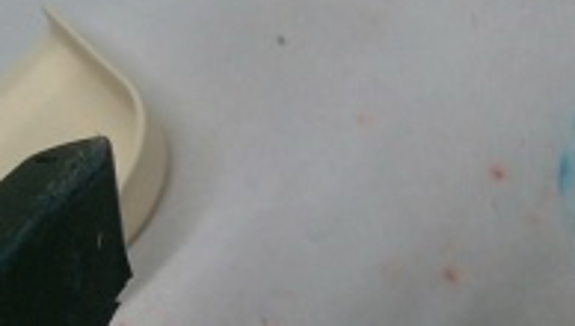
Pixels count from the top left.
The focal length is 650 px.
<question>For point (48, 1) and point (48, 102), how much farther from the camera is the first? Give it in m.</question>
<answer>0.037 meters</answer>
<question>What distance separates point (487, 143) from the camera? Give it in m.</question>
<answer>0.163 meters</answer>
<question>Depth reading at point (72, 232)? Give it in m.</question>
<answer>0.090 meters</answer>
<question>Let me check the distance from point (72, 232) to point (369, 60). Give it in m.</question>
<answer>0.121 meters</answer>
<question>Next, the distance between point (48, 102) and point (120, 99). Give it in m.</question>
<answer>0.035 meters</answer>
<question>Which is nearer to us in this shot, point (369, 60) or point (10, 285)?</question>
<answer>point (10, 285)</answer>
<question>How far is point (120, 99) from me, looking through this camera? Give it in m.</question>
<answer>0.207 meters</answer>
